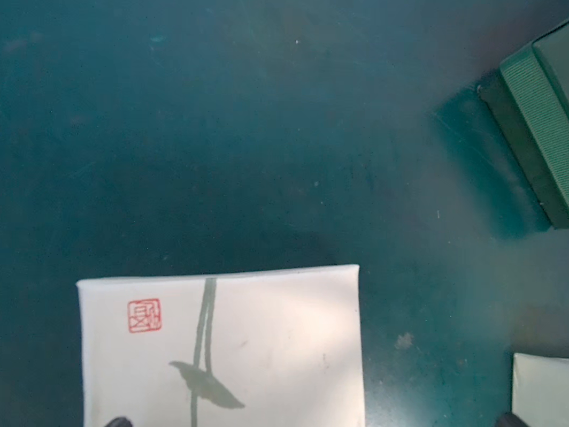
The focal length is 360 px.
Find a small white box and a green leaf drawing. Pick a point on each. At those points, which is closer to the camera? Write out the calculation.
Small white box: at (548, 380), depth ≈ 15.5 cm
Green leaf drawing: at (202, 382), depth ≈ 10.6 cm
Comparison: 10.6 < 15.5
Closer: green leaf drawing
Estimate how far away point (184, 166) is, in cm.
13.2
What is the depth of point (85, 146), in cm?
12.3
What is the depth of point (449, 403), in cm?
15.7
